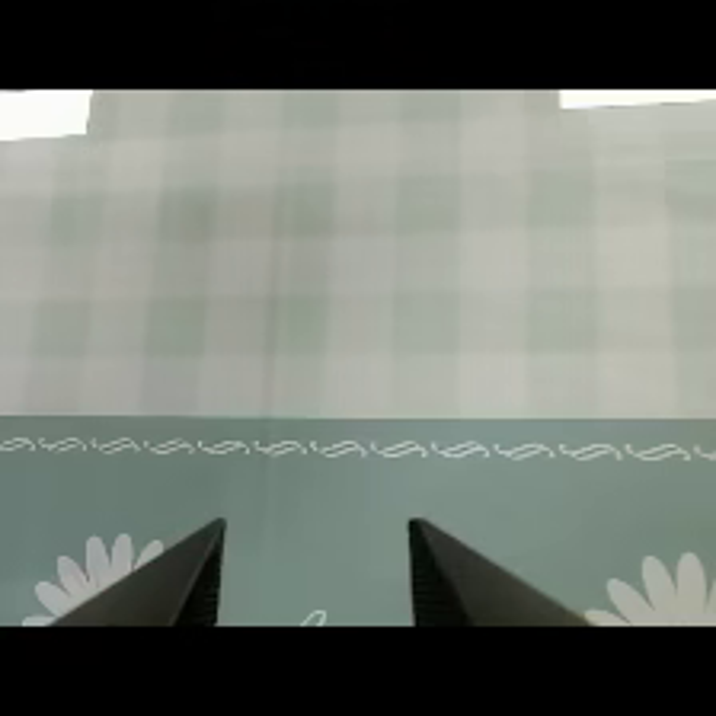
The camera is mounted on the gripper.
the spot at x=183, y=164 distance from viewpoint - 50.7 cm
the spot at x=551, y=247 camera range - 44.5 cm
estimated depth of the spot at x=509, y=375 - 43.2 cm
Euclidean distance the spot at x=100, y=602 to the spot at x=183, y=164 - 42.1 cm
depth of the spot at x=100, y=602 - 14.0 cm
